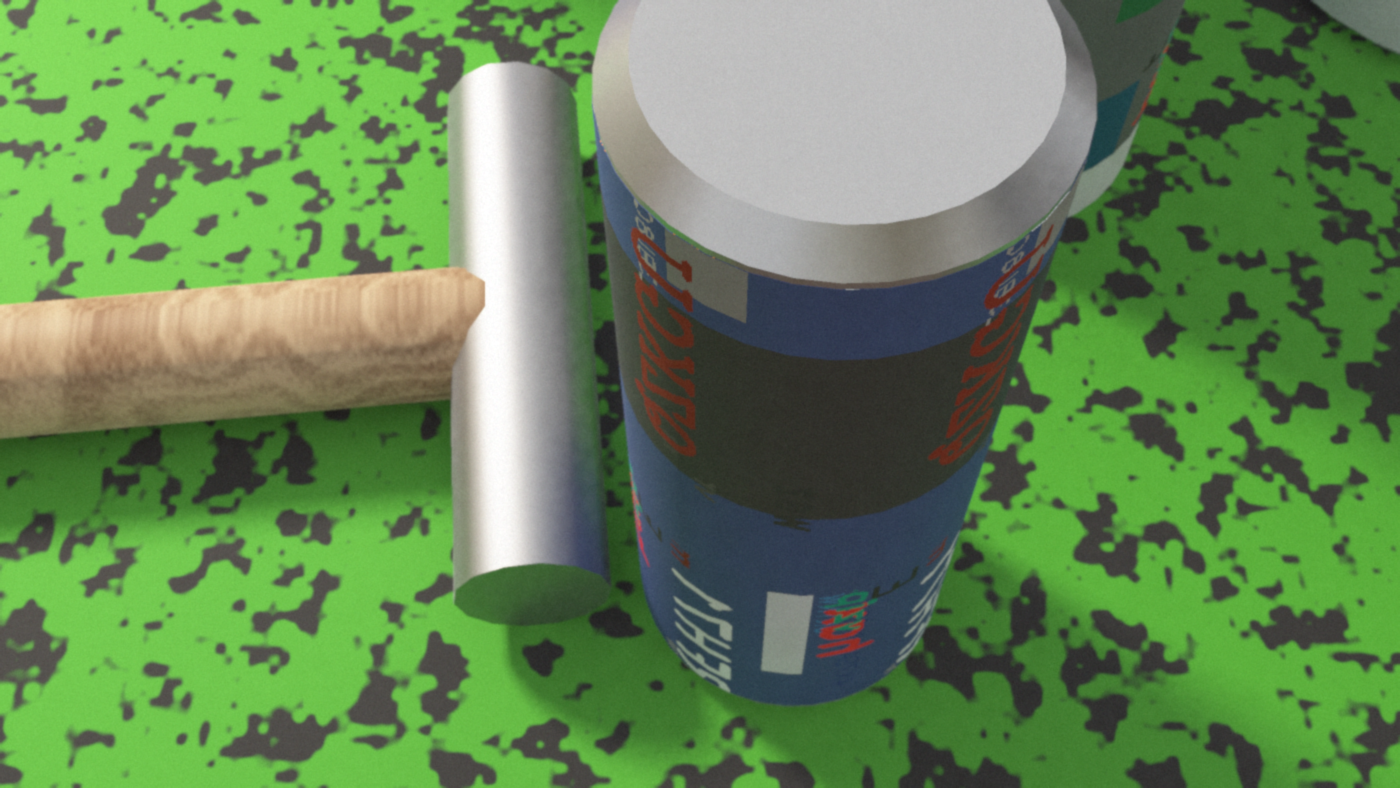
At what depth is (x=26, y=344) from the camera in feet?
0.862

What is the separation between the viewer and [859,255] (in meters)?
0.140

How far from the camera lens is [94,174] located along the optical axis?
31.5 centimetres

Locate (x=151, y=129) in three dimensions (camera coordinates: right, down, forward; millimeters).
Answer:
(-120, -58, 321)

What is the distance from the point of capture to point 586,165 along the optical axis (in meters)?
0.315

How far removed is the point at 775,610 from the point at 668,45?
0.093m

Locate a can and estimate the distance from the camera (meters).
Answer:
(823,305), 0.145 meters

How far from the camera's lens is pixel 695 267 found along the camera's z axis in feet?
0.484

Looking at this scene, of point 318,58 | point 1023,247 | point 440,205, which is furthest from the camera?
point 318,58

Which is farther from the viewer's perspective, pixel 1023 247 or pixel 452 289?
pixel 452 289

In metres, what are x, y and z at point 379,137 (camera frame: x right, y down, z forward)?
(-0.070, -0.056, 0.319)

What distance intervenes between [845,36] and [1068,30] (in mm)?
24

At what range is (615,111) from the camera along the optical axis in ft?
0.492

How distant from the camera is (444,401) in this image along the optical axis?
0.937ft

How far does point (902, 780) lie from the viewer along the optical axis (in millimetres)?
247

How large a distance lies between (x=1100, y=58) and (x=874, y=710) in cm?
12.3

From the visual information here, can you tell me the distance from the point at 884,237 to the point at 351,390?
153mm

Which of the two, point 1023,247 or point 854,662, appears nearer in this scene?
point 1023,247
